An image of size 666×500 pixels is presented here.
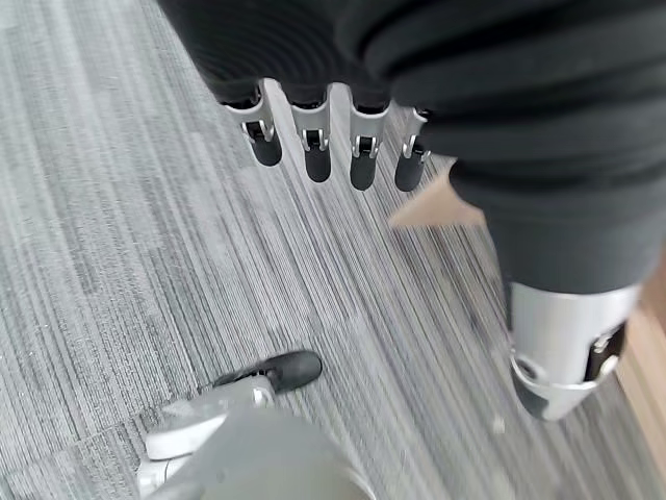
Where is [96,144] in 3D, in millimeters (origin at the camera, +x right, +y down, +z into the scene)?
(-447, -228, 603)

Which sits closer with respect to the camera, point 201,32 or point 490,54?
point 490,54

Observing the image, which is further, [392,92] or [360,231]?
[360,231]

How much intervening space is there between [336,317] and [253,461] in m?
0.431

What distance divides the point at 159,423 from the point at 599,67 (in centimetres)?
66.6

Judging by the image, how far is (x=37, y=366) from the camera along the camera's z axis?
1.729 ft

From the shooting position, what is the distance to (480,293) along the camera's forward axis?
0.701 m

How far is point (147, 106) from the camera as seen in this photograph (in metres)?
0.633

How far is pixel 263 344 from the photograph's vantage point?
59.7 cm

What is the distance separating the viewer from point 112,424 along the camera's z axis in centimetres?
53.4

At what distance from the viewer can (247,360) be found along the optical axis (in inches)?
23.13

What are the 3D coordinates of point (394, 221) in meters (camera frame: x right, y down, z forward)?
(0.114, -0.099, 0.687)

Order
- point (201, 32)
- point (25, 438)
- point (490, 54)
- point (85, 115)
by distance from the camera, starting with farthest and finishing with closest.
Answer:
point (85, 115) → point (25, 438) → point (201, 32) → point (490, 54)

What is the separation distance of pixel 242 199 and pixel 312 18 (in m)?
0.615

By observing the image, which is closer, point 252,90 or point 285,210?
point 252,90

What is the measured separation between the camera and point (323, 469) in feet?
0.712

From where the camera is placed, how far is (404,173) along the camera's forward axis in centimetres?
16.5

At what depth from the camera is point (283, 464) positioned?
0.210 metres

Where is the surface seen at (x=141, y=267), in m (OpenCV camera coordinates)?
(-0.351, -0.003, 0.581)

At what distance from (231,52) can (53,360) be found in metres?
0.668

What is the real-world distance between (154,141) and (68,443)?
1.748 feet

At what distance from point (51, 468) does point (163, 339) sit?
0.246 m

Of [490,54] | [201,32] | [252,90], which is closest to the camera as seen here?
[490,54]
